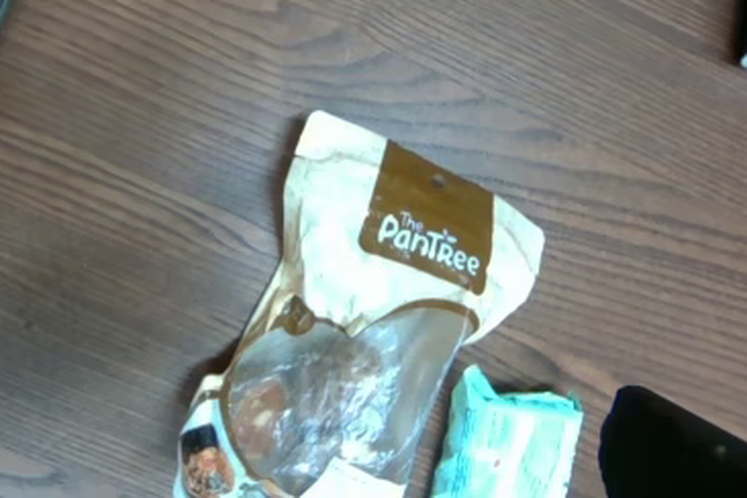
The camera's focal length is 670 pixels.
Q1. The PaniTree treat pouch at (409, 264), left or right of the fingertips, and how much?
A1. Right by 6.3 centimetres

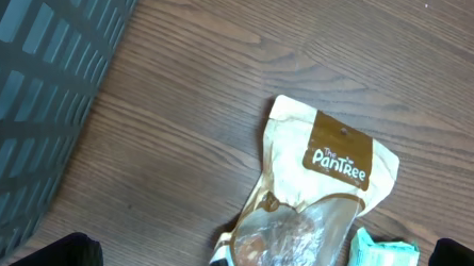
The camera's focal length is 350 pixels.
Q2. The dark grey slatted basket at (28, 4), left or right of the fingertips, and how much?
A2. Left by 11.3 centimetres

